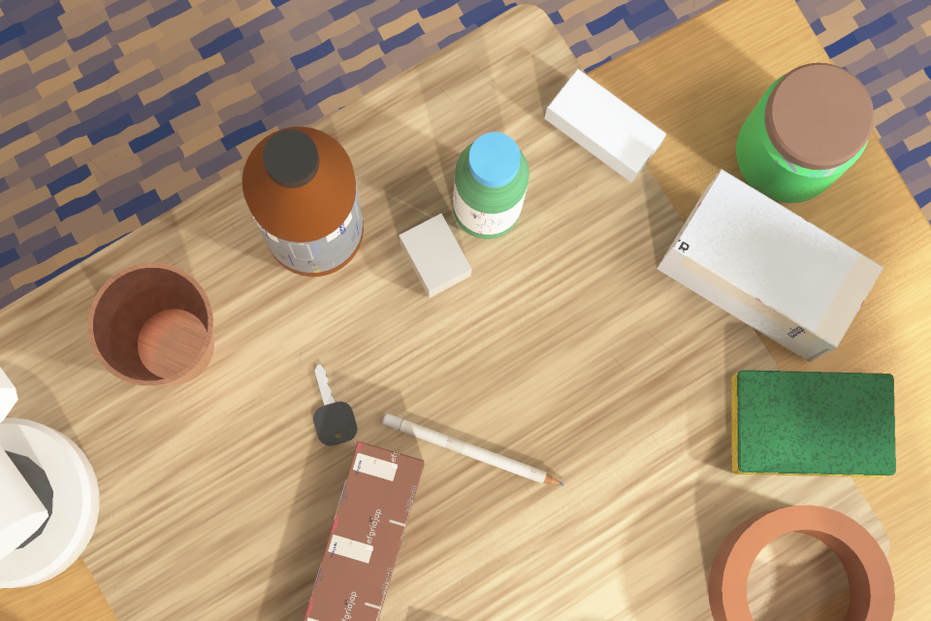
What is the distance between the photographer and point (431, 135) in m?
1.052

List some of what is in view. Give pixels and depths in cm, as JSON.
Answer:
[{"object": "sponge", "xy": [813, 423], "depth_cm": 100.0}, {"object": "bottle", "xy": [490, 185], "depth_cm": 92.9}]

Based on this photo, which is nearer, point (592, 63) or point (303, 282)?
point (303, 282)

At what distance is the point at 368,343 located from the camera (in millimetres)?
1028

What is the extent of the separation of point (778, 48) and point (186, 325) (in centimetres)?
43.7

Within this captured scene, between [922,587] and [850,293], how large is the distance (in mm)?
201

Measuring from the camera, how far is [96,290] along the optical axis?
1029 millimetres

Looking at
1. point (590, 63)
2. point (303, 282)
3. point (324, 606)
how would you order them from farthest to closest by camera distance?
point (590, 63) → point (303, 282) → point (324, 606)

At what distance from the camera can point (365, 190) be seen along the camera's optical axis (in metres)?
1.044

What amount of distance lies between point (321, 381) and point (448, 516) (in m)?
0.119

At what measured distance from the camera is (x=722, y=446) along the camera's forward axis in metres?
1.022

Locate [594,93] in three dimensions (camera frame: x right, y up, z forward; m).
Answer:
(0.084, 0.141, 1.030)

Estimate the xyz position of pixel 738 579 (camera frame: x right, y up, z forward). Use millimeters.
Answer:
(166, -164, 961)

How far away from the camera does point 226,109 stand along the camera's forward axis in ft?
6.129

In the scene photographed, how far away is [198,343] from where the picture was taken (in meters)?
1.021

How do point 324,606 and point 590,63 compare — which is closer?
point 324,606

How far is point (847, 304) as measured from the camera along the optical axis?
968 mm

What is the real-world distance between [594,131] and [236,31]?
0.955 m
